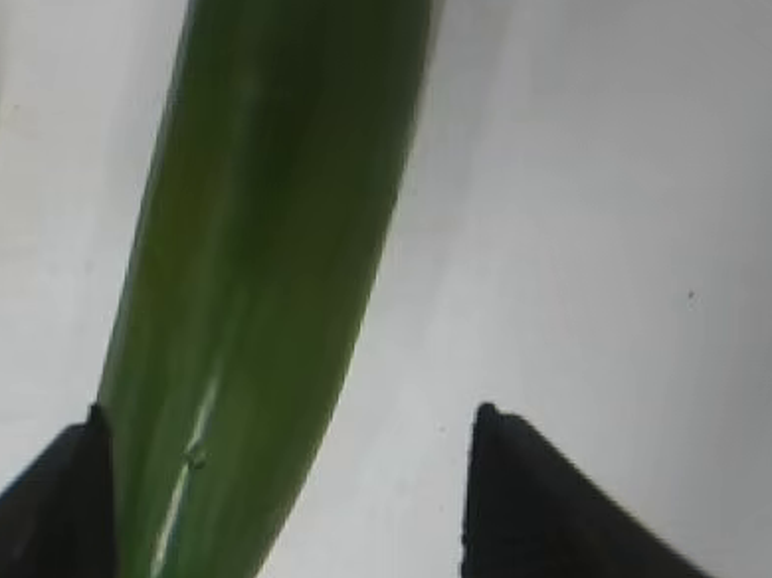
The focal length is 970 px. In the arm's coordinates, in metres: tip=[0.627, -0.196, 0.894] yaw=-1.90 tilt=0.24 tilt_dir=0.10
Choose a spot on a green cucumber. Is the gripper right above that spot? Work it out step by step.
Green cucumber: pixel (288, 117)
Where the gripper would land: (313, 339)
Error right in the picture: about -0.005 m
Error up in the picture: about 0.042 m
Picture right, in the arm's axes = (cos(yaw), sin(yaw)) = (cos(-1.90), sin(-1.90)) = (-0.323, -0.946)
Picture up, in the arm's axes = (-sin(yaw), cos(yaw)) = (0.946, -0.323)
Move = error right * picture right + error up * picture up = -0.005 * (-0.323, -0.946) + 0.042 * (0.946, -0.323) = (0.041, -0.009) m
New position = tip + move = (0.627, -0.196) + (0.041, -0.009) = (0.668, -0.205) m
Distance to move = sqrt(0.041^2 + (-0.009)^2) = 0.042 m
Lined up (within 0.02 m)? 0.042 >= 0.02, so no
